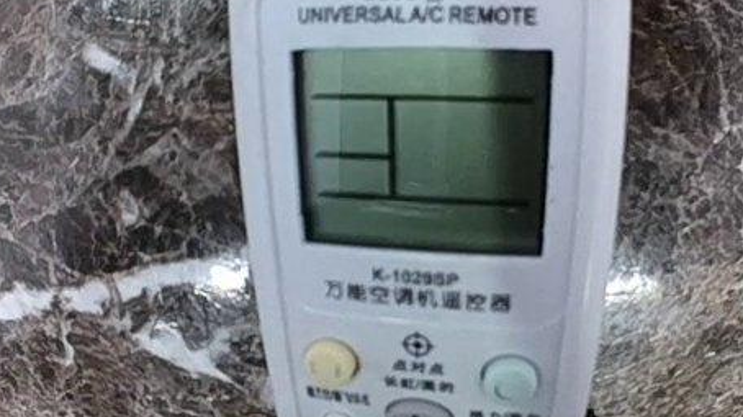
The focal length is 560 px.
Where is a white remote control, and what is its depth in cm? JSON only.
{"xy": [432, 61], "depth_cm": 6.4}
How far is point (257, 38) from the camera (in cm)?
6.6
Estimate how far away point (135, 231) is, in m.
0.090
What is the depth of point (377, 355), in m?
0.074
